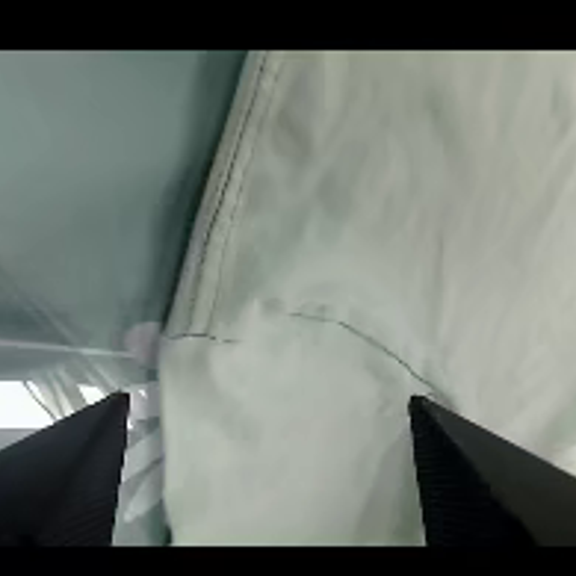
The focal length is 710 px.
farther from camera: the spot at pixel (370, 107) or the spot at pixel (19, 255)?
The spot at pixel (370, 107).

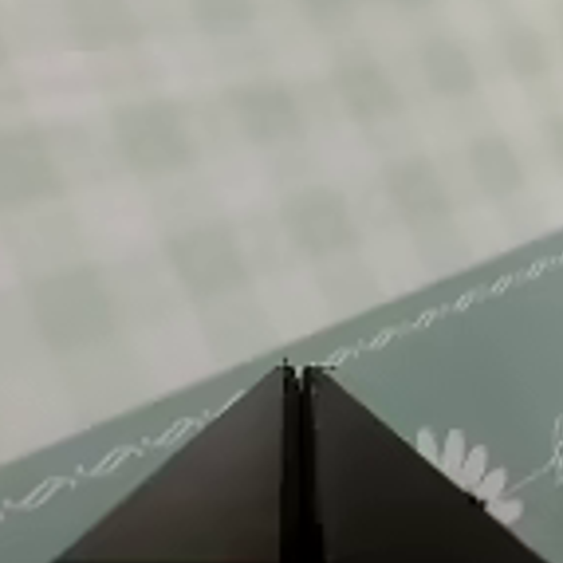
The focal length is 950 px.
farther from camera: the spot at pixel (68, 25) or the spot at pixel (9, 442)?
The spot at pixel (68, 25).

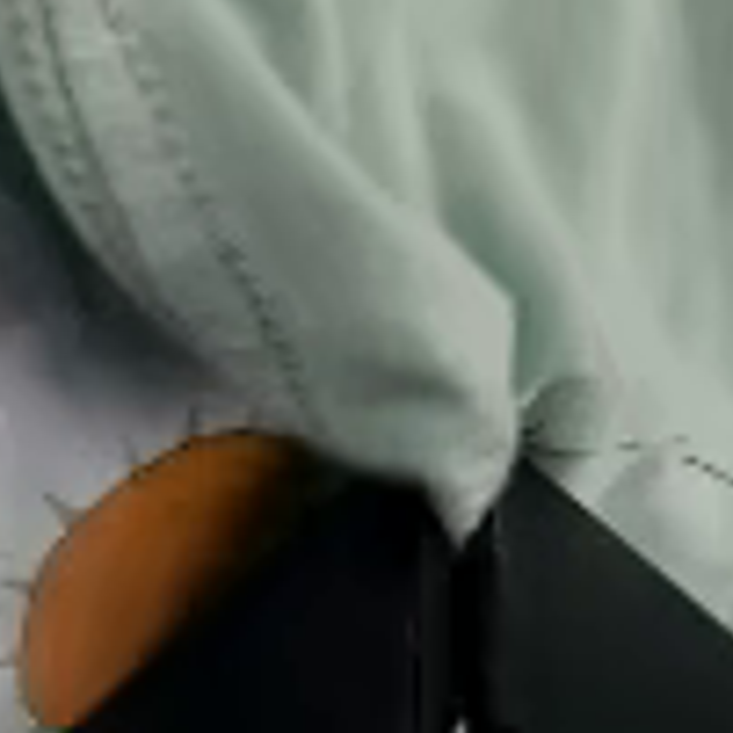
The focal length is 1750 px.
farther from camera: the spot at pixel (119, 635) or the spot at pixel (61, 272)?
The spot at pixel (119, 635).

